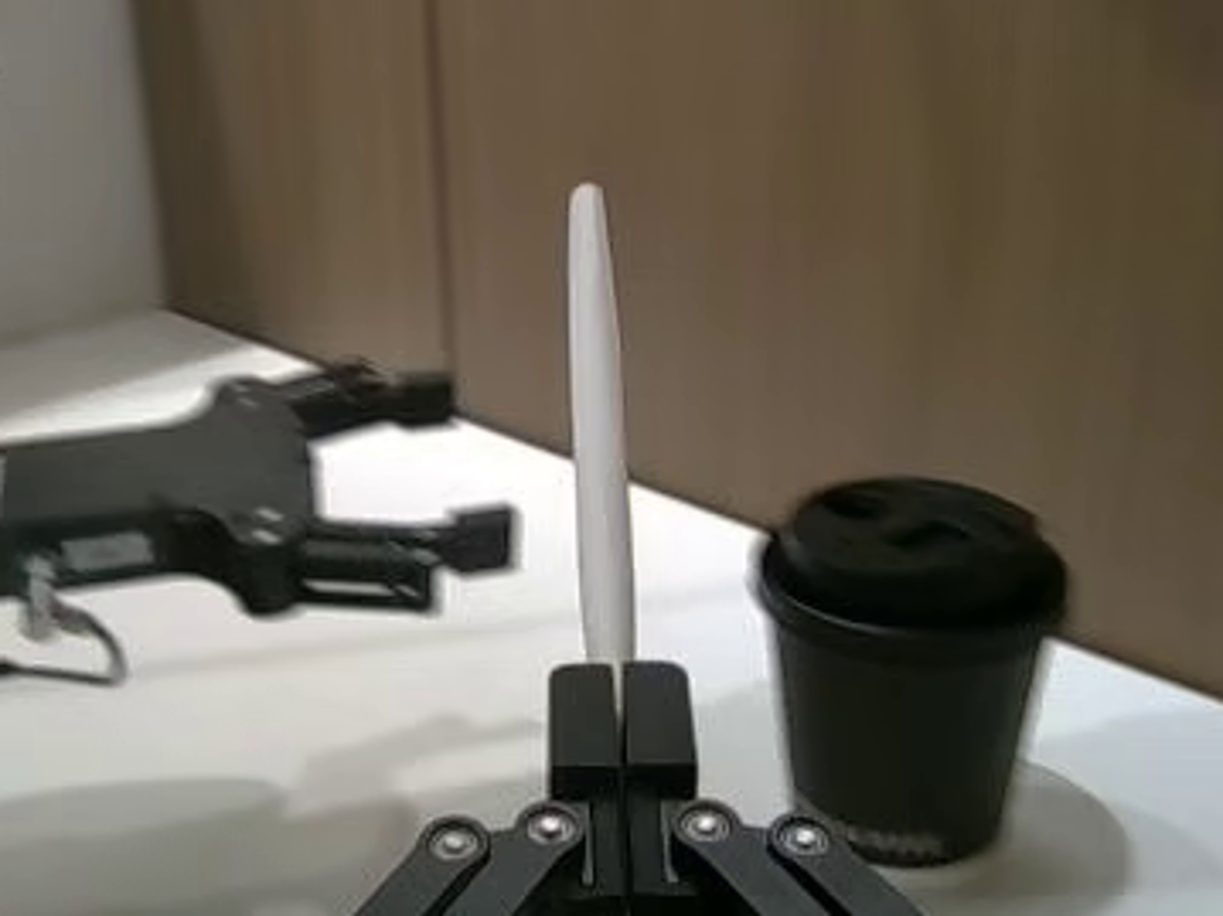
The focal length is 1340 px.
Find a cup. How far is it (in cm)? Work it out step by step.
Position in the image: (907, 662)
Opposite edges: (771, 629), (1029, 705)
Apparent size = sqrt((1029 - 771)**2 + (705 - 629)**2) = 269 px
Actual size ~ 7.5 cm
Depth = focal length * actual size / apparent size = 1340 * 7.5 / 269 = 37.4 cm
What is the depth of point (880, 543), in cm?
37.8
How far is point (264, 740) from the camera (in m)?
0.45
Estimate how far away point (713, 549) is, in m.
0.57
